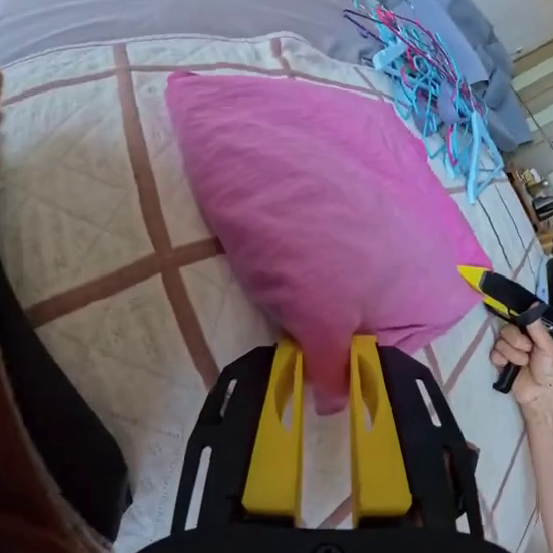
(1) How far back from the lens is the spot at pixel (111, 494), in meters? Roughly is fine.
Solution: roughly 0.08 m
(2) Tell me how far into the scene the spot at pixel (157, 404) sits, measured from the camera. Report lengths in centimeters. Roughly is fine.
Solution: roughly 14 cm
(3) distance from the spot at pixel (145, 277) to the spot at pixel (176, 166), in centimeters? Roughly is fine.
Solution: roughly 9 cm
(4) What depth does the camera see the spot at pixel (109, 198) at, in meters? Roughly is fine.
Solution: roughly 0.17 m
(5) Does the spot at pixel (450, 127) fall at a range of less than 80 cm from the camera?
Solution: yes
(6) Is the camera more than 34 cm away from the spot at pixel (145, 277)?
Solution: no
